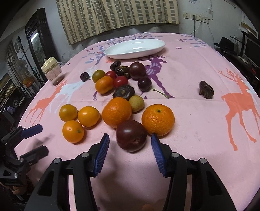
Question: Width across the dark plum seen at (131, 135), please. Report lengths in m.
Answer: 0.036 m

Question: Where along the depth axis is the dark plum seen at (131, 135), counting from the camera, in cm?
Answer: 10.6 cm

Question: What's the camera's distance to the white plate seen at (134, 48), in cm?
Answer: 39.1 cm

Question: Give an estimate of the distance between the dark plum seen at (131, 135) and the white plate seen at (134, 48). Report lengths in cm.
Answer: 42.0 cm

